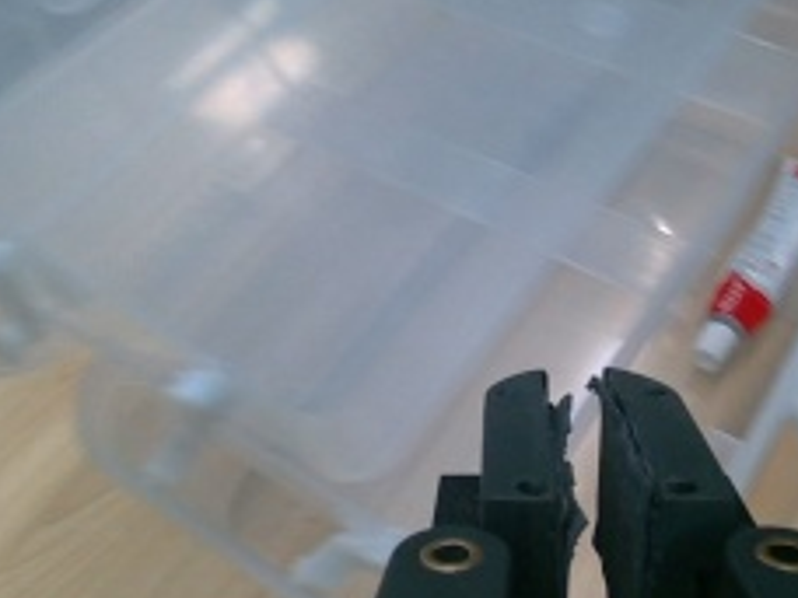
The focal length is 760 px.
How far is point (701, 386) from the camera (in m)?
0.331
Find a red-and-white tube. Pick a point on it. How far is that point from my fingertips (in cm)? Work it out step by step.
Where the fingertips would meet: at (562, 442), depth ≈ 11.4 cm
Red-and-white tube: at (771, 250), depth ≈ 33.9 cm
Ahead = object depth - fingertip depth = 33.9 - 11.4 = 22.5 cm
Right of the fingertips ≈ 11.3 cm
Down from the fingertips ≈ -7.1 cm
Total distance = √(ahead² + right² + down²) = √(22.5² + 11.3² + (-7.1)²) = 26.2 cm
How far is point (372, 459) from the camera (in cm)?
32.8
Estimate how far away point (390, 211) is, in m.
0.393
